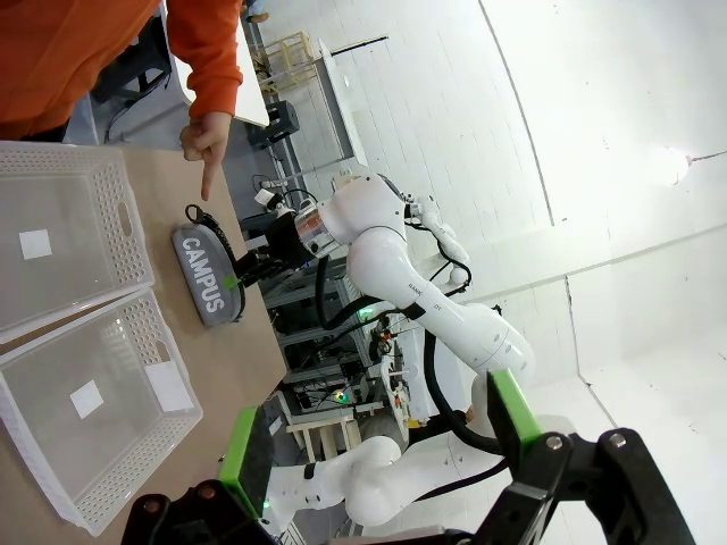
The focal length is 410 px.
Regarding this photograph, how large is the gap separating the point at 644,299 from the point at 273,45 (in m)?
5.111

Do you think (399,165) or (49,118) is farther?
(399,165)

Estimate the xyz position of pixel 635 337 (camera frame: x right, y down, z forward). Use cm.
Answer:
(323.9, 70.1, 413.7)

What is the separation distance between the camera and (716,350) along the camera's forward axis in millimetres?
3457

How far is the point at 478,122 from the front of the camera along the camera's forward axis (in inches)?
157.21

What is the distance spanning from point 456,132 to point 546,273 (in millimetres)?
1814

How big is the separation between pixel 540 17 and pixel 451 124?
164.5cm

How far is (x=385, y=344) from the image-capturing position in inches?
103.96

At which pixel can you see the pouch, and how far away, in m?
(206, 285), 0.751 m

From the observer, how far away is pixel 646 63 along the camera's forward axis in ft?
11.045

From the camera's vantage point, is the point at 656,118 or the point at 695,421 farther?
the point at 656,118

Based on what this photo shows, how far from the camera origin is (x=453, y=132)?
4.072m

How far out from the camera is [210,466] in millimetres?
652

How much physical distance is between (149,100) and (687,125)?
16.932 ft

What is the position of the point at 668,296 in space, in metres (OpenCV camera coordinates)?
(3.598, 0.212, 3.928)

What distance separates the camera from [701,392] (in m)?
3.079

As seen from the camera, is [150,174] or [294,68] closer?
[150,174]

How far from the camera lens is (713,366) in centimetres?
328.1
